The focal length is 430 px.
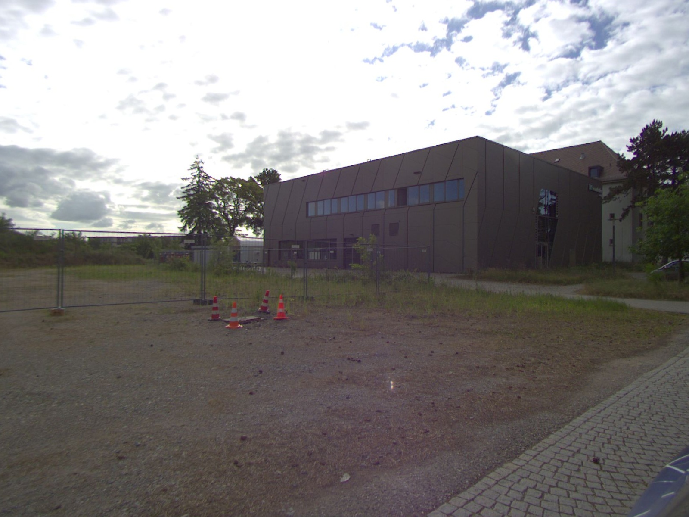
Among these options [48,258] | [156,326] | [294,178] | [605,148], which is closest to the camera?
[156,326]

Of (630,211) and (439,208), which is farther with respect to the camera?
(630,211)

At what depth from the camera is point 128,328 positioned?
8164mm

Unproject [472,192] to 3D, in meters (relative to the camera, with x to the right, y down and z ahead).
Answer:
(9.53, -4.72, 31.96)

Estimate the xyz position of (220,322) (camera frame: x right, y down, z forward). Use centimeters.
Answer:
(-257, 128, 880)

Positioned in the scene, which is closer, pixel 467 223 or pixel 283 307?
pixel 283 307

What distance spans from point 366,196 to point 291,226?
39.9 feet

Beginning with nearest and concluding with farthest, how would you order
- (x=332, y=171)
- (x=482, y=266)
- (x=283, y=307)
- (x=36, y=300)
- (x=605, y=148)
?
1. (x=283, y=307)
2. (x=36, y=300)
3. (x=482, y=266)
4. (x=332, y=171)
5. (x=605, y=148)

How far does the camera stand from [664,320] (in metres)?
10.8

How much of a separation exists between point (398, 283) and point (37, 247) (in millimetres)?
57056

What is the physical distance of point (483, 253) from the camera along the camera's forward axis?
32106mm

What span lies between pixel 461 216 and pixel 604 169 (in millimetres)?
41886

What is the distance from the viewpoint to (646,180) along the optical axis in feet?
173

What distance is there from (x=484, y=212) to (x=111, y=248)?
195 feet

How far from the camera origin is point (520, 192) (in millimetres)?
36011

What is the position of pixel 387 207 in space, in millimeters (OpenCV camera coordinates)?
(3843, -4385, 38209)

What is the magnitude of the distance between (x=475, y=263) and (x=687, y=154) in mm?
38031

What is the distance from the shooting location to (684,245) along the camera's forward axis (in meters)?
20.3

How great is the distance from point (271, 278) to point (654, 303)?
18.6 meters

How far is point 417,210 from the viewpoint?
1412 inches

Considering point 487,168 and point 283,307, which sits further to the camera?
point 487,168

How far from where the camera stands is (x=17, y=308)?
1093 cm

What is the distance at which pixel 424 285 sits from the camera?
734 inches
